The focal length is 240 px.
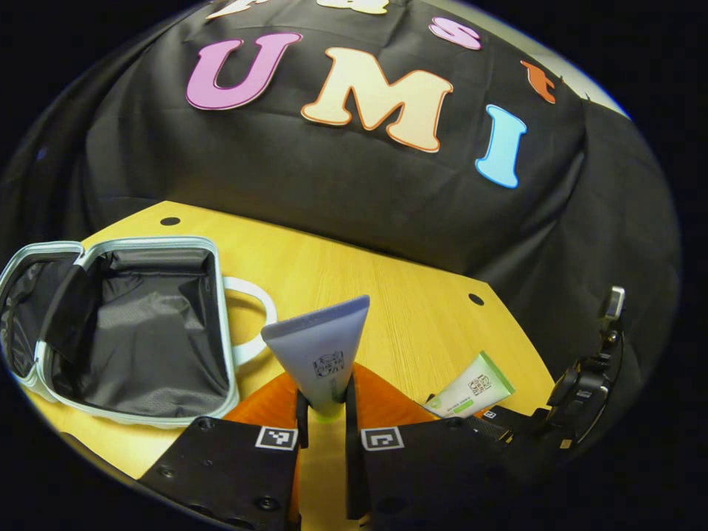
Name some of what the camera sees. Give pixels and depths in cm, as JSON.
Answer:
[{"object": "blue-grey tube", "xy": [320, 346], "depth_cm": 7.7}, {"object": "wooden table", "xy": [375, 287], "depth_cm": 45.9}, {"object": "pale blue suitcase", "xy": [206, 324], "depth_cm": 23.1}]

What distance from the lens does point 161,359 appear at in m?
0.166

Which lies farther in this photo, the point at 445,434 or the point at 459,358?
the point at 459,358

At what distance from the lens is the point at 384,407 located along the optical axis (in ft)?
0.283

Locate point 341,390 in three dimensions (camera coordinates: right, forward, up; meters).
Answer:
(-0.005, 0.102, -0.070)

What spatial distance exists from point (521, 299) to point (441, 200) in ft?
1.516

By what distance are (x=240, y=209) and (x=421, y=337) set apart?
534 mm

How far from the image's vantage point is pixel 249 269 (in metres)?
0.391

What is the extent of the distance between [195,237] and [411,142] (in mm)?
496

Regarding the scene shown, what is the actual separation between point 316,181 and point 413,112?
306 millimetres

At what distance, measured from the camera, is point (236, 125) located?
414 millimetres

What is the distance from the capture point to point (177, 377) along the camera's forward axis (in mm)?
160

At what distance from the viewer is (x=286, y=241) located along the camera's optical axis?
20.57 inches

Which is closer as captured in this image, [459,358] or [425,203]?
[459,358]

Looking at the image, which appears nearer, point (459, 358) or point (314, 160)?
point (459, 358)

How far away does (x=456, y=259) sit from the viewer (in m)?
0.625

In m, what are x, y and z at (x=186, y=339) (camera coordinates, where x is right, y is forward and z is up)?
(-0.187, 0.205, -0.095)

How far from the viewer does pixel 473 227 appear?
0.576 m
